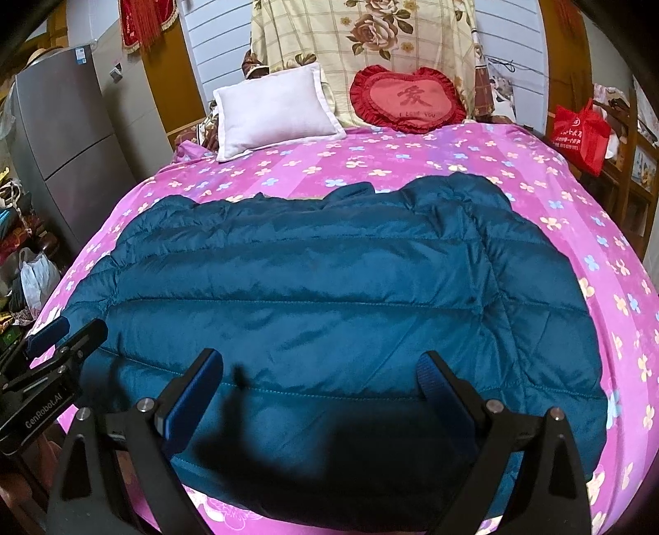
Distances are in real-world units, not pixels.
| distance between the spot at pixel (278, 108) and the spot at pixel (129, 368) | 83.3 cm |
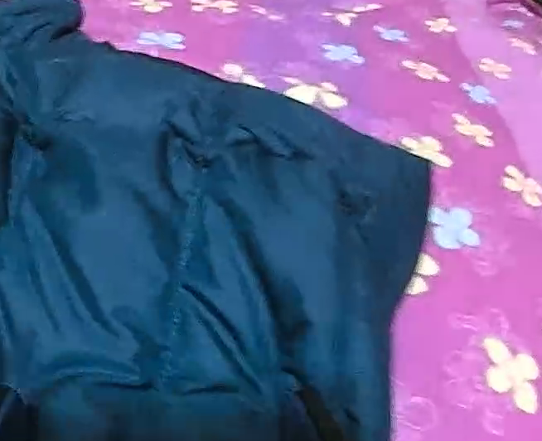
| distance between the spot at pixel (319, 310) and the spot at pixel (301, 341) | 1.0 cm |
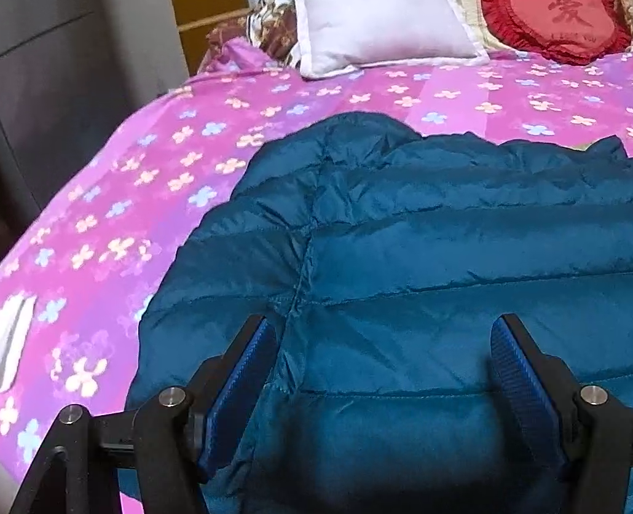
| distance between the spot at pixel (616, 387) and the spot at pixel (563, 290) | 5.3 cm |
